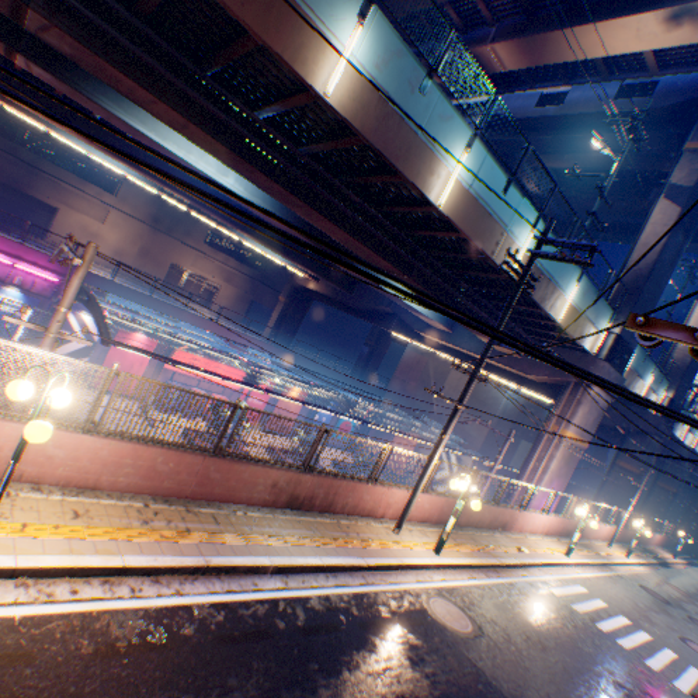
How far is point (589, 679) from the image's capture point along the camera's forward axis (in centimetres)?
1043

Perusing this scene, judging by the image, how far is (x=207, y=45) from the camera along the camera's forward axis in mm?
11333

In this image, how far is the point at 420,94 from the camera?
40.4 feet

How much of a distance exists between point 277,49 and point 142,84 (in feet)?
13.2

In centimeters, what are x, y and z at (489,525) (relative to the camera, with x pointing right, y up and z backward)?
(562, -706, -1789)

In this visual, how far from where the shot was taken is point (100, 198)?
44029 mm

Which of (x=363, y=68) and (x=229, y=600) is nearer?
(x=229, y=600)

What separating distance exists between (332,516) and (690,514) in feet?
166

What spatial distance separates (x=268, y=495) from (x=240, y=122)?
10.4 metres

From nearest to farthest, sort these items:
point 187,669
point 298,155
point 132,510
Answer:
point 187,669 < point 132,510 < point 298,155

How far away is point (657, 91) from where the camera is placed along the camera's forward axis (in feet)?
84.6

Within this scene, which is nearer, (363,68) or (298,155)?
(363,68)

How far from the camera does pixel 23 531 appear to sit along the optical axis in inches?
249

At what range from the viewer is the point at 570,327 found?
2175 centimetres

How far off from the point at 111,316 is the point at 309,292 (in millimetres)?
28190

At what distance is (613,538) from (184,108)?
30650 millimetres

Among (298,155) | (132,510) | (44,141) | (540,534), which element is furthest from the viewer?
(44,141)

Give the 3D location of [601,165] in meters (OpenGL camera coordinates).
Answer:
(18.86, 13.71, -33.52)

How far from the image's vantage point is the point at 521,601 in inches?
512

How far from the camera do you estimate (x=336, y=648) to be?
24.2 feet

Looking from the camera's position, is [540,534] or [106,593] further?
[540,534]

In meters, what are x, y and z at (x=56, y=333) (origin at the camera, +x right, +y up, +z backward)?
(-5.68, 0.30, -8.76)

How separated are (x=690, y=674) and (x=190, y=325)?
28105 millimetres
